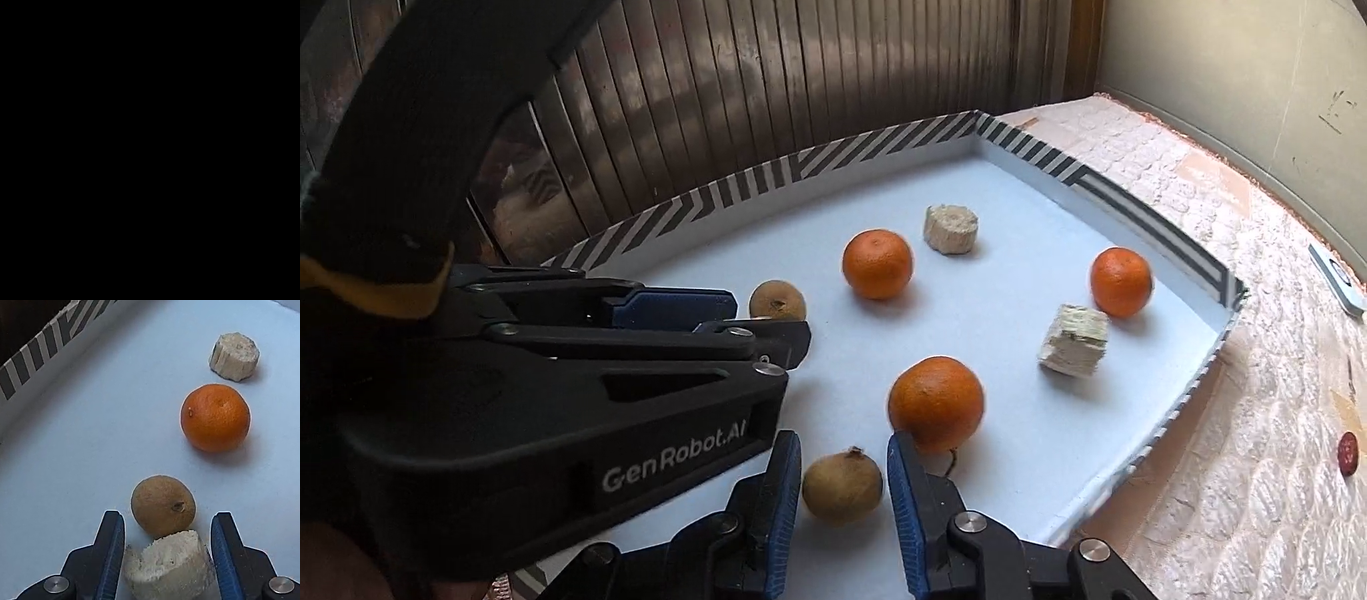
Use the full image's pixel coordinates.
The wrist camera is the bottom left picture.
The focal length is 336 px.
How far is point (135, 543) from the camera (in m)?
0.135
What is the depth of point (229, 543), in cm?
10.0
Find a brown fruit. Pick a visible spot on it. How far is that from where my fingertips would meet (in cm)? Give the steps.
Where the fingertips would meet: at (164, 531), depth: about 13.1 cm
Brown fruit: at (163, 504), depth: about 12.3 cm
Ahead = object depth - fingertip depth = 12.3 - 13.1 = -0.8 cm
Right of the fingertips: about 0.0 cm
Down from the fingertips: about -1.2 cm
Distance = sqrt(ahead^2 + right^2 + down^2) = sqrt((-0.8)^2 + 0.0^2 + (-1.2)^2) = 1.4 cm
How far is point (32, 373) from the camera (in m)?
0.154
